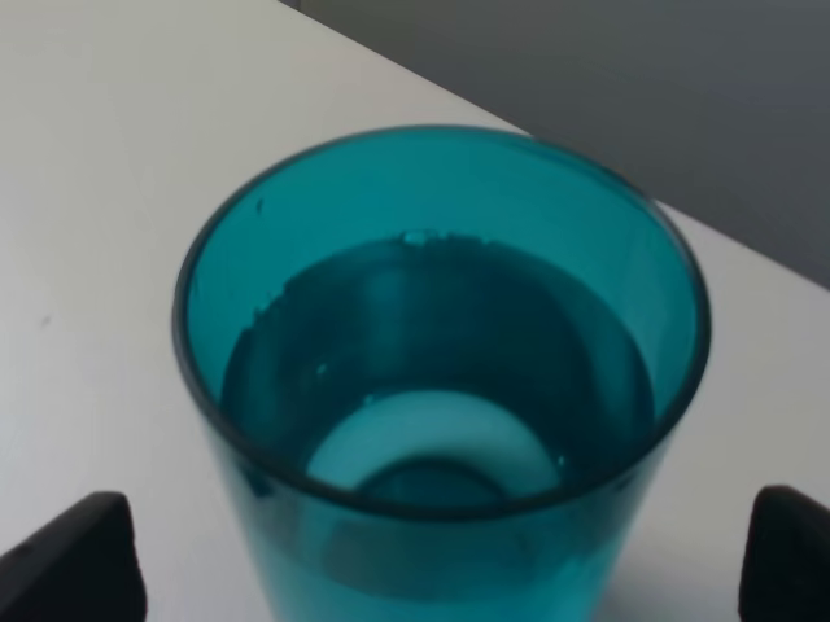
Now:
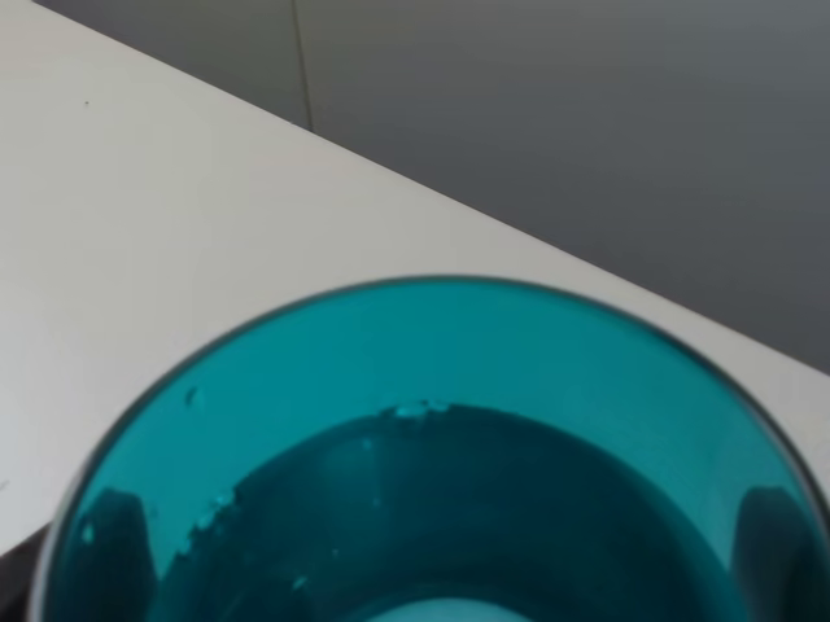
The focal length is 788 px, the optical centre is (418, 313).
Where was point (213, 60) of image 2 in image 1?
out of view
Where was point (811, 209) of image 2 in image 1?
[767, 113]
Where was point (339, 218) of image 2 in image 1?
[335, 101]
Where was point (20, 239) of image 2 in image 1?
[37, 107]
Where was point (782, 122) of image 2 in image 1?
[747, 30]
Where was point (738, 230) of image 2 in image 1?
[701, 131]
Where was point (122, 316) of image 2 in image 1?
[139, 182]
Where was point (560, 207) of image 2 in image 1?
[539, 105]
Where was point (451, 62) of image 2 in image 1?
out of view
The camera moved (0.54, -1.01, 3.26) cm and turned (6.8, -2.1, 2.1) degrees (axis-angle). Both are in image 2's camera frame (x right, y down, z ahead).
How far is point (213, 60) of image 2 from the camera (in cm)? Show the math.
In image 1: out of view, so can't triangulate
Depth ≈ 56.0 cm
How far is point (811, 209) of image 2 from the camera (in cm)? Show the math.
In image 1: (767, 113)
Lens distortion: small
Corrected for the turn = (767, 113) rotated by (-6.8, 2.1, -2.1) degrees = (787, 195)
Shift in x = 787 − 811 = -24 px
Pixels from centre = 787 − 418 = 369 px
Depth = (focal length × move right − pixels from centre × move ahead) ÷ shift = (788 × 0.54 − 369 × 3.26) ÷ (-24) = (425.52 − 1202.94) ÷ (-24) = -777.42 ÷ (-24) = 32.4 cm
